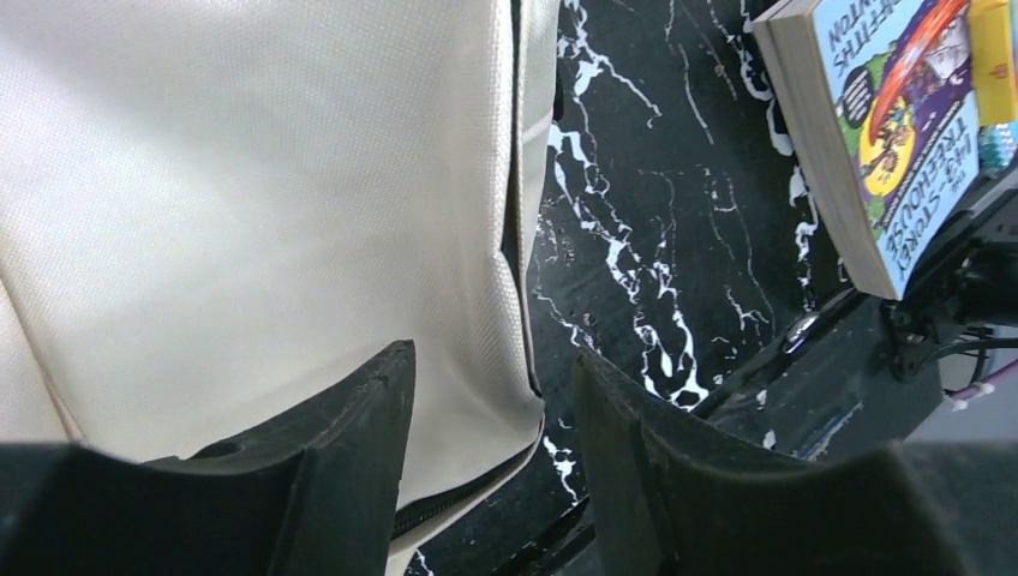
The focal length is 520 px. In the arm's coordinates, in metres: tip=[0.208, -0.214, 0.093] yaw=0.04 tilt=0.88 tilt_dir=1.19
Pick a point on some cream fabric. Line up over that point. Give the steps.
Cream fabric: at (256, 150)
Going straight down, the gripper lands at: (440, 331)
Gap right in the image ≈ -0.059 m
Gap up in the image ≈ 0.060 m
Image right, in the arm's axes = (cos(yaw), sin(yaw)) = (cos(0.04), sin(0.04)) = (0.999, 0.040)
Image up, in the arm's axes = (-sin(yaw), cos(yaw)) = (-0.040, 0.999)
Move = gap right × image right + gap up × image up = -0.059 × (0.999, 0.040) + 0.060 × (-0.040, 0.999) = (-0.061, 0.058) m
Goal = tip + move = (0.208, -0.214) + (-0.061, 0.058) = (0.147, -0.156) m
Distance to move = √((-0.061)² + 0.058²) = 0.084 m
Lined up before moving (within 0.02 m)? 0.084 ≥ 0.02, so no
